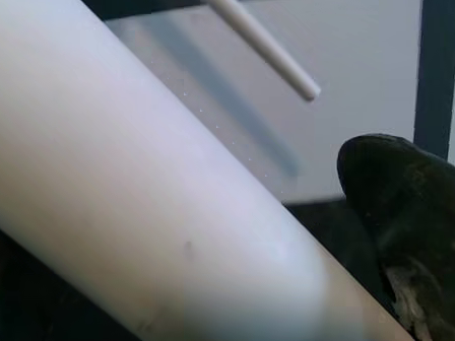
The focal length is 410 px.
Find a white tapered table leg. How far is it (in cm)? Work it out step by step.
Location: (63, 148)
Opposite edges: (23, 246), (175, 97)
Apparent size = √((175 - 23)² + (246 - 97)²) = 213 px
True size ≈ 3.1 cm
Depth = focal length × true size / apparent size = 410 × 3.1 / 213 = 6.0 cm
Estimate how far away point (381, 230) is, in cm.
7.3
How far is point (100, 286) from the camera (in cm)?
6.0
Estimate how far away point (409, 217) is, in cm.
6.8
